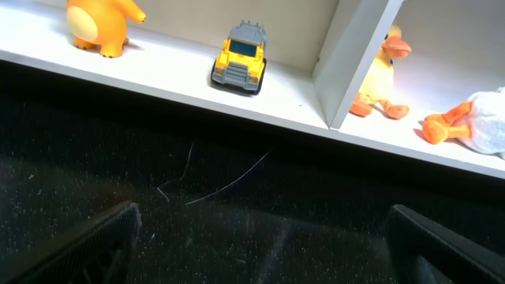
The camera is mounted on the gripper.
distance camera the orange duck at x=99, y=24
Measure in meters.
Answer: It's roughly 0.294 meters from the lens.
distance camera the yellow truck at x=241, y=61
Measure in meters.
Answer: It's roughly 0.293 meters from the lens.
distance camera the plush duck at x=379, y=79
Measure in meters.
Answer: It's roughly 0.342 meters from the lens.
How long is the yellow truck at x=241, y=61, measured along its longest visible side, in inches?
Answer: I'd say 3.0 inches.
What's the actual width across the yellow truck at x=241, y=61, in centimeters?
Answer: 5.3 centimeters, roughly.
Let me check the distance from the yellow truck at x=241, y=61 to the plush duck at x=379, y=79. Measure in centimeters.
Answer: Straight line: 19.1 centimeters.
